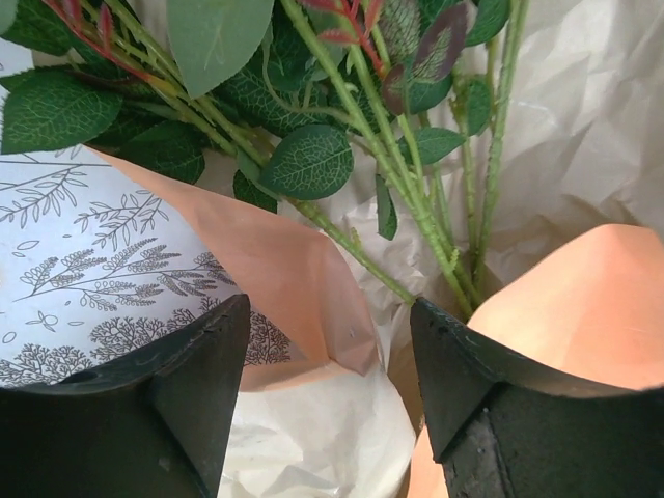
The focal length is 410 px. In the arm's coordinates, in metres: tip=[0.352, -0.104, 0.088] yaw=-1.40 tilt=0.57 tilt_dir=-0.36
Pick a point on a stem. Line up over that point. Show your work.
Stem: at (515, 23)
Where the gripper would land: (310, 276)
Gap right in the image: about 0.099 m
Gap up in the image: about 0.104 m
Image right, in the arm's axes = (cos(yaw), sin(yaw)) = (cos(-1.40), sin(-1.40)) = (0.170, -0.985)
Image up, in the arm's axes = (-sin(yaw), cos(yaw)) = (0.985, 0.170)
Move = gap right * image right + gap up * image up = 0.099 * (0.170, -0.985) + 0.104 * (0.985, 0.170) = (0.119, -0.080) m
Goal = tip + move = (0.352, -0.104) + (0.119, -0.080) = (0.471, -0.184) m
Length of the move = sqrt(0.119^2 + (-0.080)^2) = 0.143 m
Lined up before moving (within 0.02 m)? 0.143 >= 0.02, so no
